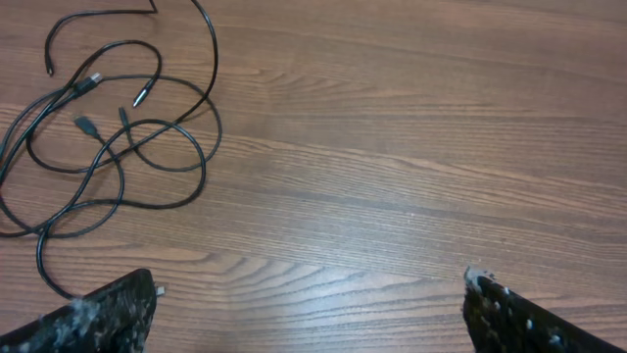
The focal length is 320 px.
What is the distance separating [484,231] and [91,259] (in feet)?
1.563

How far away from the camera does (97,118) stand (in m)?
0.429

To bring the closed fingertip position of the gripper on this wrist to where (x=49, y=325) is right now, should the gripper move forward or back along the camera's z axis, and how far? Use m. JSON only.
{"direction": "back", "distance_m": 0.035}

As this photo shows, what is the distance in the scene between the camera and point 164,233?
1.225 feet

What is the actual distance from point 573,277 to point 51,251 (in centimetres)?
62.6

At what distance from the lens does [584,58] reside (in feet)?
1.879

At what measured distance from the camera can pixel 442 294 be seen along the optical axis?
37.5 centimetres

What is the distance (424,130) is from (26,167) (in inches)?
20.83

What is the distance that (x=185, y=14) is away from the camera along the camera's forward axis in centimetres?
52.7

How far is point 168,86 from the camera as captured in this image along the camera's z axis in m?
0.461

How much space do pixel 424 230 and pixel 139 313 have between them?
0.372 metres

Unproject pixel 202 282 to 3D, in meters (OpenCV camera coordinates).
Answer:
(-0.126, 0.118, 0.355)

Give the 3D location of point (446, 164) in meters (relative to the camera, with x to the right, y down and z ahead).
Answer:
(0.187, -0.018, 0.451)

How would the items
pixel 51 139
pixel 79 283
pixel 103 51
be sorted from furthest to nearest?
pixel 103 51, pixel 51 139, pixel 79 283

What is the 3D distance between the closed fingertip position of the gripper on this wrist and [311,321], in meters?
0.284

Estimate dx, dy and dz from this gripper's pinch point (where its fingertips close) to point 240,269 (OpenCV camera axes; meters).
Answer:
(-0.084, 0.072, 0.270)

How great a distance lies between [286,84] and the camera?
484mm

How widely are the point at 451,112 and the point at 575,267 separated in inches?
10.38

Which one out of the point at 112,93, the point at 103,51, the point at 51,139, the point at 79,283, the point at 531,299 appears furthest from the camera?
the point at 103,51

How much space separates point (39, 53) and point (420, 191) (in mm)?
587

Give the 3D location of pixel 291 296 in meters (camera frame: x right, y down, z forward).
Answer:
(-0.026, 0.134, 0.358)

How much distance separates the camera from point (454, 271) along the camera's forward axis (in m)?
0.388

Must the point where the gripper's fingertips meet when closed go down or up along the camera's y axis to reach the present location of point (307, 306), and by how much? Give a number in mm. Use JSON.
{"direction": "down", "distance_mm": 111}

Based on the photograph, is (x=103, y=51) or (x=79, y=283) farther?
(x=103, y=51)

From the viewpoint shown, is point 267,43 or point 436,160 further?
point 267,43

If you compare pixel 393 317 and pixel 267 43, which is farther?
pixel 267 43

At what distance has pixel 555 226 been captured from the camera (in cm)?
42.6
